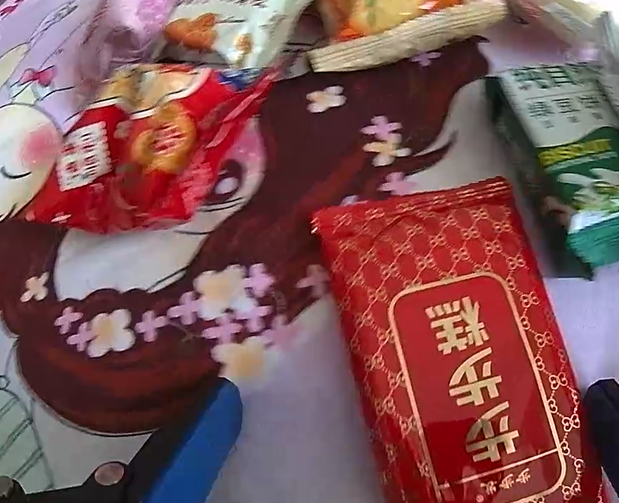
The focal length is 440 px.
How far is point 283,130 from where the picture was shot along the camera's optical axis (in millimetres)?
150

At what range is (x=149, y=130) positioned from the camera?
4.20 inches

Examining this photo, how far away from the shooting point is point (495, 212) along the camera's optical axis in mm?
112

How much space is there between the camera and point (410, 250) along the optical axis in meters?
0.111

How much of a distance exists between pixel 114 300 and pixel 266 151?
2.81 inches

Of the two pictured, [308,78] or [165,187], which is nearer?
[165,187]

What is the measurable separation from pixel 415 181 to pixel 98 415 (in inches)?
4.85

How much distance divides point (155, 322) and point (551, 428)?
11.3 cm

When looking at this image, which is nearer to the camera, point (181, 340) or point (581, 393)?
point (581, 393)

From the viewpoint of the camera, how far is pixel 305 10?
0.164 meters

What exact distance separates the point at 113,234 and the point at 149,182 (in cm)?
5.6

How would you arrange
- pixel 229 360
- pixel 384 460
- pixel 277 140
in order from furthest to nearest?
pixel 277 140, pixel 229 360, pixel 384 460

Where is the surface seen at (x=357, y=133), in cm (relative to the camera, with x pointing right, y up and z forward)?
(1.5, 4.0, 14.4)

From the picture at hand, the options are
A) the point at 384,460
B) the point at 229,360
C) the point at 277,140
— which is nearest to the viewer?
the point at 384,460

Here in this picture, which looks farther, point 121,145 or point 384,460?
point 121,145

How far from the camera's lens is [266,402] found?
0.111m

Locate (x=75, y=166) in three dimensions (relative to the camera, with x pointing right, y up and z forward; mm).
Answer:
(-74, 26, 119)

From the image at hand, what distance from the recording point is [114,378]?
0.121m

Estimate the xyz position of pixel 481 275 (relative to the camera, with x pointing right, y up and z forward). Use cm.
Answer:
(4.3, -0.6, 10.3)

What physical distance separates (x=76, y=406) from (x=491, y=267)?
0.430 feet

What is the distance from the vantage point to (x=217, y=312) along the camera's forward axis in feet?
0.411

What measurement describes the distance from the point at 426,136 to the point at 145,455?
4.91 inches

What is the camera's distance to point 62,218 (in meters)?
0.125
